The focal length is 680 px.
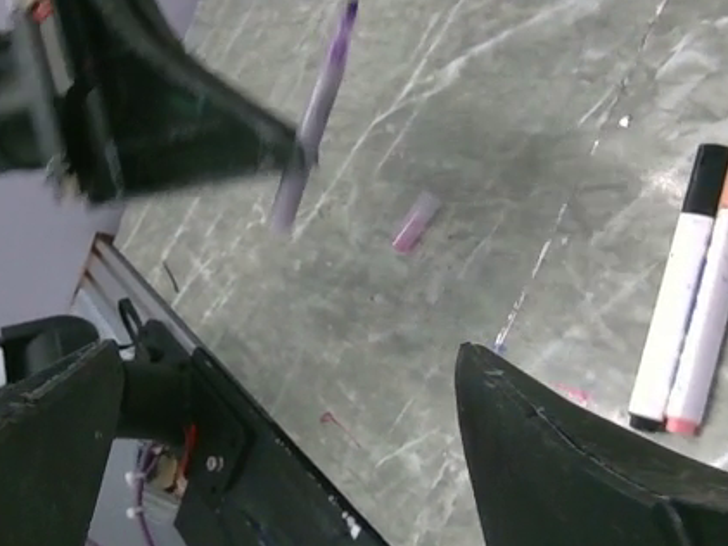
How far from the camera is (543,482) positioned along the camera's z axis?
95mm

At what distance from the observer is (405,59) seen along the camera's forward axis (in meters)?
0.449

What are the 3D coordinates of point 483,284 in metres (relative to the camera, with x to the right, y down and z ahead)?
(0.063, 0.006, 0.371)

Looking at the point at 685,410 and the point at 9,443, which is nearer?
the point at 9,443

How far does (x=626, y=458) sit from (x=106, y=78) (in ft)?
0.819

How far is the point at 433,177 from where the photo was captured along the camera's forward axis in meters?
0.412

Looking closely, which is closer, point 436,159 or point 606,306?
point 606,306

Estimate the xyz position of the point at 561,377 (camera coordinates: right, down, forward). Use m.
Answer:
(0.093, 0.050, 0.329)

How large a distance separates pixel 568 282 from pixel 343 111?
0.728 ft

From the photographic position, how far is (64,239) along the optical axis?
738 mm

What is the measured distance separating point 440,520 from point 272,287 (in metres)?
0.217

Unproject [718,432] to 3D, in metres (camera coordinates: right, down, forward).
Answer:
(0.139, 0.063, 0.277)

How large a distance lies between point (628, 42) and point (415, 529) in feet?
0.893

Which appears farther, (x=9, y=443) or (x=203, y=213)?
(x=203, y=213)

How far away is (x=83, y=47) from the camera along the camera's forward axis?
26.3 centimetres

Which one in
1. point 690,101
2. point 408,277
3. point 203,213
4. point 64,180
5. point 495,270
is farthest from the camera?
point 203,213

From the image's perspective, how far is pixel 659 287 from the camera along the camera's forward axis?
305mm

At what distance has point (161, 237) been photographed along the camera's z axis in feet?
2.141

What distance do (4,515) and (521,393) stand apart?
0.265ft

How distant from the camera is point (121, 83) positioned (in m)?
0.272

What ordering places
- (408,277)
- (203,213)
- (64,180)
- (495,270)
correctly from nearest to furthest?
1. (64,180)
2. (495,270)
3. (408,277)
4. (203,213)

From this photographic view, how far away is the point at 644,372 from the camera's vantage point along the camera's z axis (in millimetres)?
291

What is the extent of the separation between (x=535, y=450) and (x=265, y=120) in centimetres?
20.7
